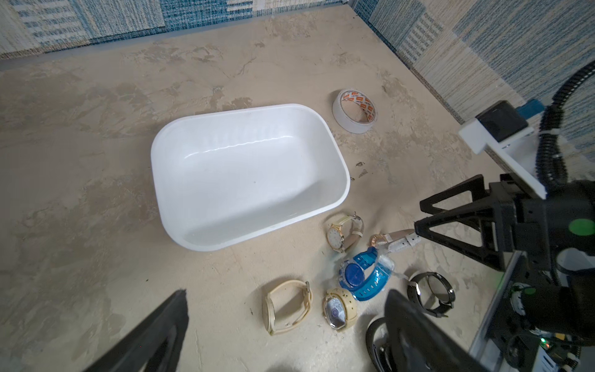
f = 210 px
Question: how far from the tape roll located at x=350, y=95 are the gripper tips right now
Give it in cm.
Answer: About 42.4 cm.

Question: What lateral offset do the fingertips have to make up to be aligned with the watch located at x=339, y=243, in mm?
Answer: Right 75 mm.

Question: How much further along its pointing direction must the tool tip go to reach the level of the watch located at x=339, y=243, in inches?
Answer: About 6.6 in.

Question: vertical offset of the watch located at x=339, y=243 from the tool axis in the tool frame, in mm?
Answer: Down 124 mm.

